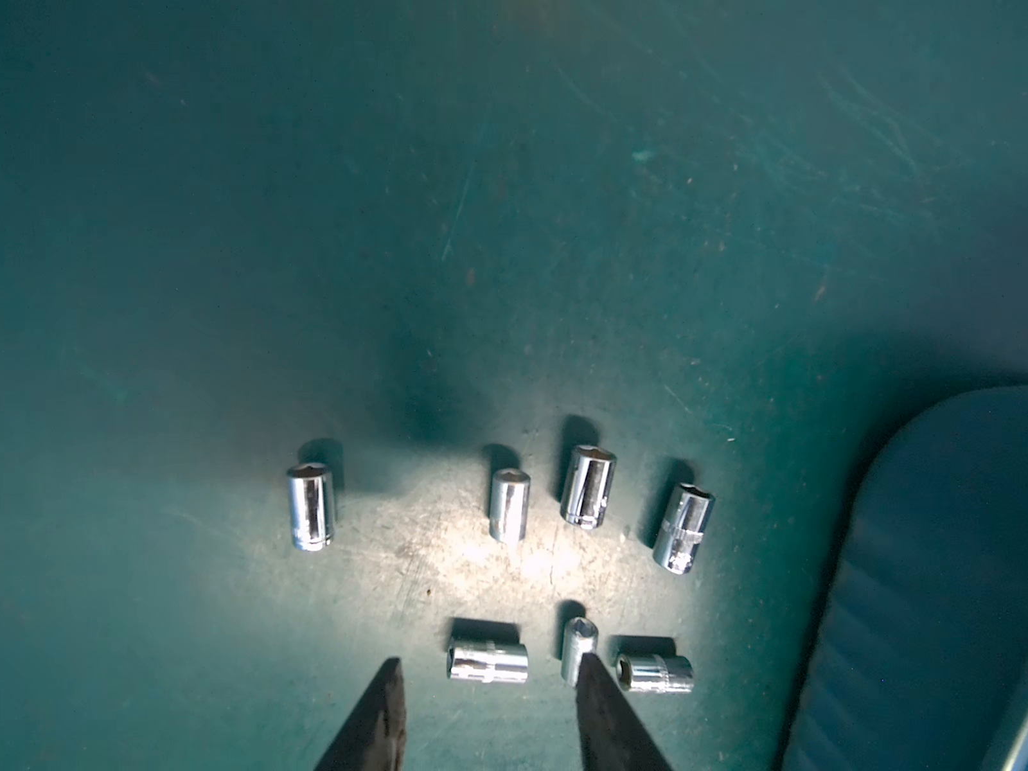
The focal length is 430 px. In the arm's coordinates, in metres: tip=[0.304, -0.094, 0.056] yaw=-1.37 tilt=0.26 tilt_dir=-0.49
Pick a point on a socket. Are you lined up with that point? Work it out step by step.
Socket: pixel (487, 661)
Spot straight below the gripper: (470, 532)
Offset right in the image ≈ 0.005 m
Offset up in the image ≈ -0.042 m
Image right, in the arm's axes = (cos(yaw), sin(yaw)) = (cos(-1.37), sin(-1.37)) = (0.199, -0.980)
Image up, in the arm's axes = (-sin(yaw), cos(yaw)) = (0.980, 0.199)
Move = offset right × image right + offset up × image up = 0.005 × (0.199, -0.980) + (-0.042) × (0.980, 0.199) = (-0.040, -0.013) m
Target = tip + move = (0.304, -0.094) + (-0.040, -0.013) = (0.264, -0.107) m
Distance to move = √((-0.040)² + (-0.013)²) = 0.042 m
Lined up (within 0.02 m)? 0.042 ≥ 0.02, so no
